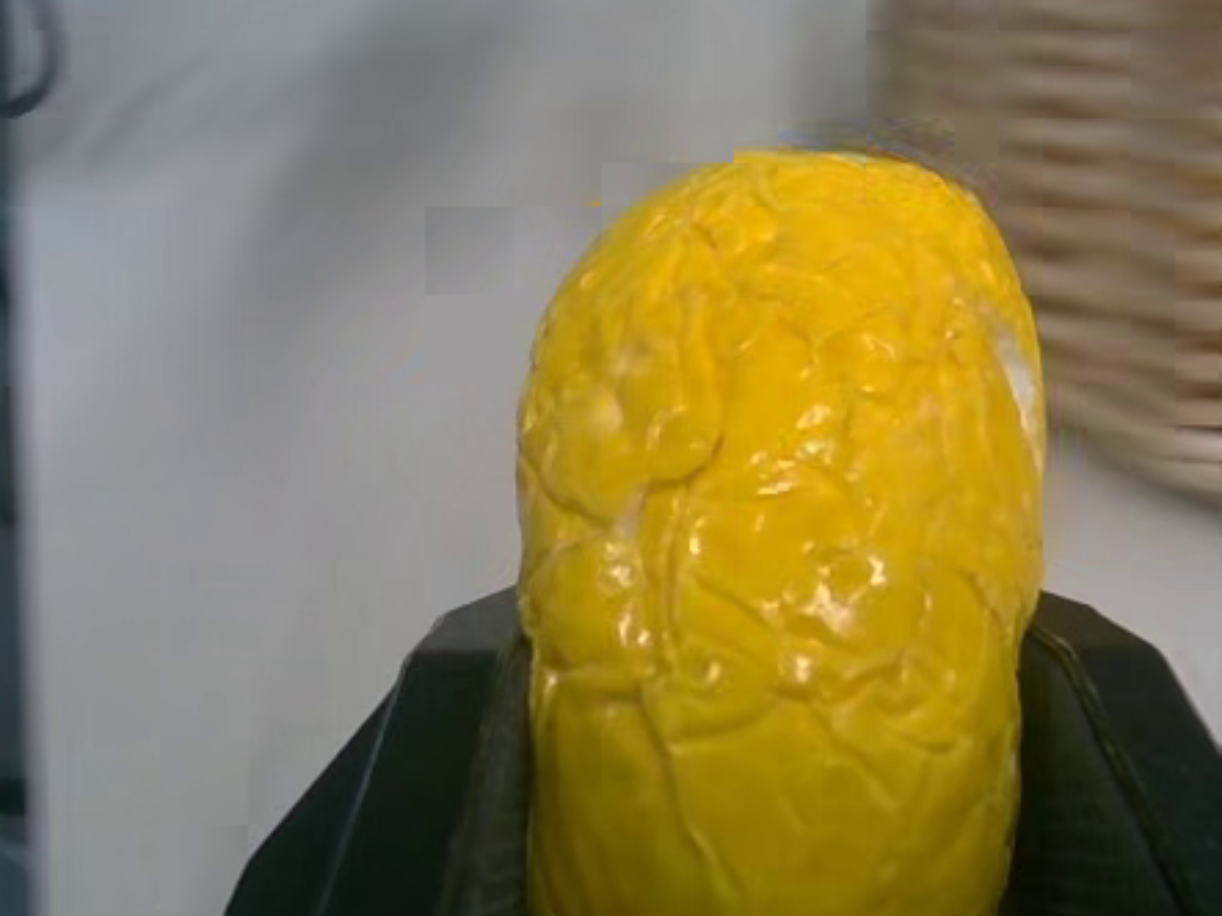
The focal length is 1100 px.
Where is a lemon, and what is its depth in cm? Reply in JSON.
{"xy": [773, 611], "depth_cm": 6.5}
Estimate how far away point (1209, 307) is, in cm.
16.1
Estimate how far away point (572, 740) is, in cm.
6.9
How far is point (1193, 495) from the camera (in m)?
0.187
